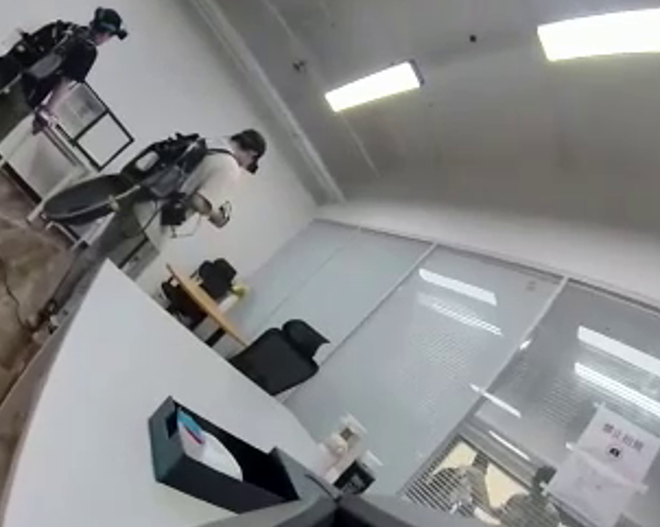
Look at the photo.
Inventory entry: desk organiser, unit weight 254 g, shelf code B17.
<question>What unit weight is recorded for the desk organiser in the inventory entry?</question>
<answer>254 g</answer>
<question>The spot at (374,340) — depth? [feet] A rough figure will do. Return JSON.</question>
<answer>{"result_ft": 7}</answer>
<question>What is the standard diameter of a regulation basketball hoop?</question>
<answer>18 inches (about 46 cm)</answer>
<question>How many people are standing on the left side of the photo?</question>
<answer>There are two people standing on the left side.</answer>
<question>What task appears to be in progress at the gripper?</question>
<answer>Reaching toward an open dark box</answer>
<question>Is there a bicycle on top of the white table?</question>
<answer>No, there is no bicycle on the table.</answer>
